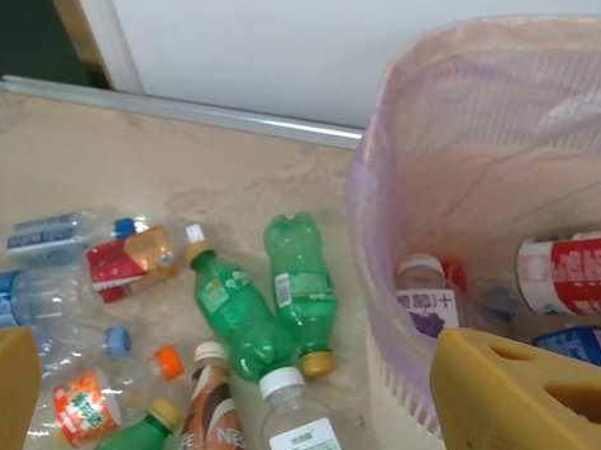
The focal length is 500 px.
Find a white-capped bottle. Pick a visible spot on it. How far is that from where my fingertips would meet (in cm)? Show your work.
Where the fingertips would meet: pixel (234, 351), depth: about 9.4 cm
White-capped bottle: pixel (303, 445), depth: about 40.1 cm
Forward = object depth - fingertip depth = 40.1 - 9.4 = 30.7 cm
Right of the fingertips: about 5.8 cm
Down from the fingertips: about 18.9 cm
Distance = sqrt(forward^2 + right^2 + down^2) = sqrt(30.7^2 + 5.8^2 + 18.9^2) = 36.5 cm
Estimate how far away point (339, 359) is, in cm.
48.2
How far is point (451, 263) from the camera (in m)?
0.469
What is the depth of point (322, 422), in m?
0.410
